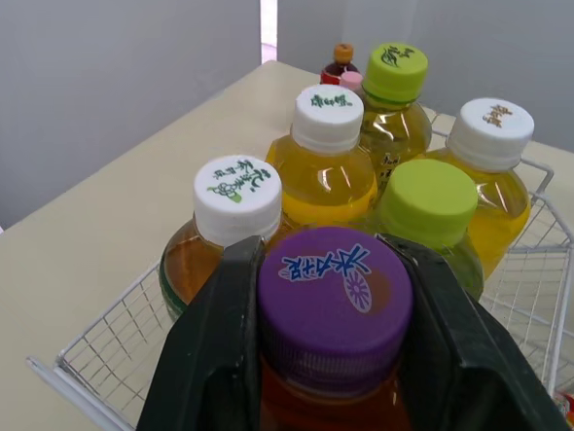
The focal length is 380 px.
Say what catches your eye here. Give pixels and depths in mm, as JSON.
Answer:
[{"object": "purple-cap bottle", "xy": [333, 293], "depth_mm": 71}]

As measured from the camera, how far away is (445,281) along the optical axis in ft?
0.232

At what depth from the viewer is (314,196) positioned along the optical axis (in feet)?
0.579

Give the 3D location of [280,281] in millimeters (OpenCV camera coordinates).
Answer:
(-1, 13, 74)

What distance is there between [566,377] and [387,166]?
0.956 feet

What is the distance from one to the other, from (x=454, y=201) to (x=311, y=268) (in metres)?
0.079

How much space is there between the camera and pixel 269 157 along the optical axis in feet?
0.662

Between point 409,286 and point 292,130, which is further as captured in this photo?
point 292,130

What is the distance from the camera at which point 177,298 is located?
0.146m

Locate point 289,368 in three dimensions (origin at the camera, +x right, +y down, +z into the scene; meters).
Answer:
(0.000, 0.028, 0.071)

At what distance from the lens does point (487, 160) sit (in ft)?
0.548

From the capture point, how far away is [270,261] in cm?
7.9

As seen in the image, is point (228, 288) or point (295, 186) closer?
point (228, 288)

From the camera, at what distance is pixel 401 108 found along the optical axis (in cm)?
20.9

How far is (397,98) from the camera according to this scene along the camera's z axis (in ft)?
0.666

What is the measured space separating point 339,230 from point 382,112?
0.480 feet

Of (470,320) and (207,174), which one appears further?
(207,174)
